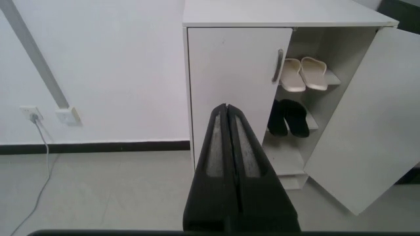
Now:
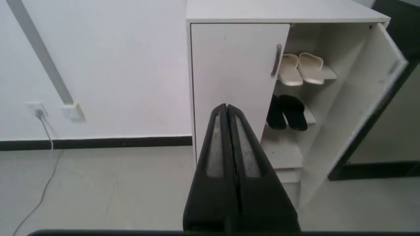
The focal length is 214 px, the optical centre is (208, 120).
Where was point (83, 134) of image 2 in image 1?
[80, 138]
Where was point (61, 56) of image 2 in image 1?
[56, 59]
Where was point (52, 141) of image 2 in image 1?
[47, 146]
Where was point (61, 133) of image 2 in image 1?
[57, 137]
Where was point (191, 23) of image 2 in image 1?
[188, 27]
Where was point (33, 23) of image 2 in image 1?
[26, 25]
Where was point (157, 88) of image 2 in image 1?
[155, 92]
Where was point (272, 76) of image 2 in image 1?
[273, 82]
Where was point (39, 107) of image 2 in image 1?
[34, 111]
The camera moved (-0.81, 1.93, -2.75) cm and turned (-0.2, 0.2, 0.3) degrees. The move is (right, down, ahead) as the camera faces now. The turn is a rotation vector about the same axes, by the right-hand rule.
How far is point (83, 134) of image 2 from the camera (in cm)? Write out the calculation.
Match in image 1: (80, 138)
Lens distortion: small
Without the rotation = (80, 138) rotated by (0.2, -0.2, -0.3) degrees = (79, 138)
Shift in x = 79 − 83 = -4 px, too small to triangulate
Estimated depth ≈ 114.4 cm
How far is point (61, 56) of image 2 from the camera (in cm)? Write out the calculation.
Match in image 1: (56, 59)
Lens distortion: small
Without the rotation = (56, 59) rotated by (0.2, -0.2, -0.3) degrees = (54, 59)
Shift in x = 54 − 61 = -7 px, too small to triangulate
Estimated depth ≈ 85.2 cm
